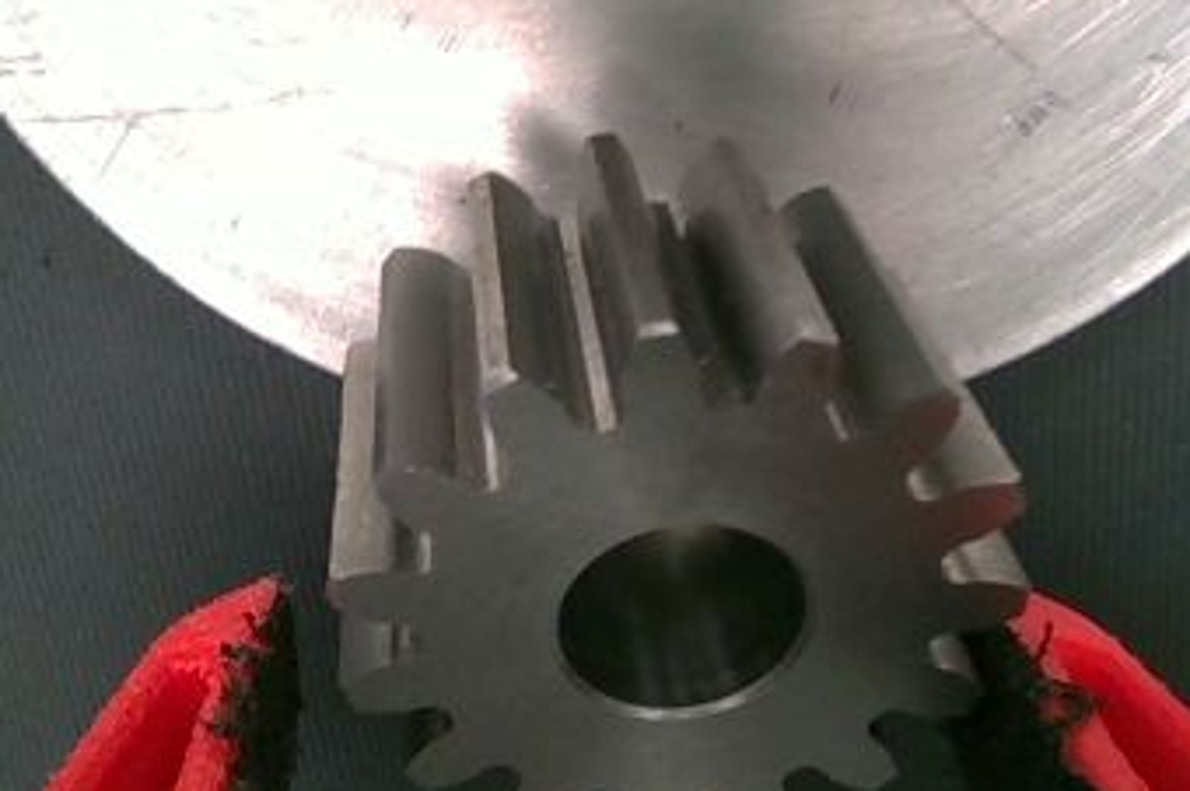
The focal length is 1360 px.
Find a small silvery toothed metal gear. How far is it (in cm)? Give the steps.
Pixel: (677, 505)
Opposite edges: (342, 477), (1013, 516)
Size in the image = sqrt((1013 - 342)^2 + (516 - 477)^2) = 672 px
True size ≈ 4.1 cm
Distance from the camera = focal length * true size / size in the image = 1360 * 4.1 / 672 = 8.3 cm
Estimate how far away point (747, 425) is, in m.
0.08
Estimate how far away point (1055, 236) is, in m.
0.12
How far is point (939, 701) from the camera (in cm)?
8.5
